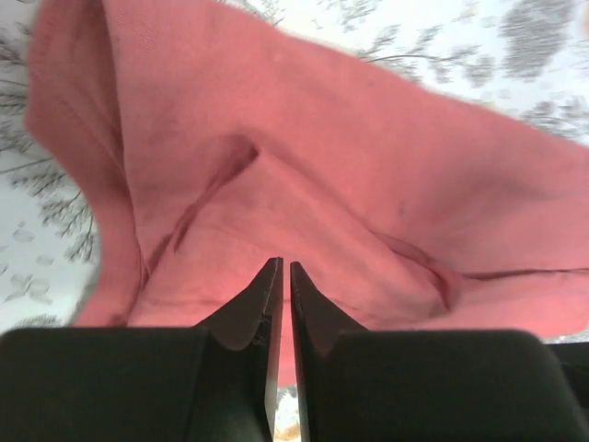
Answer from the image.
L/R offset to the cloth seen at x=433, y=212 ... 10.2 cm right
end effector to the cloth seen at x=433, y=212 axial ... 8.6 cm
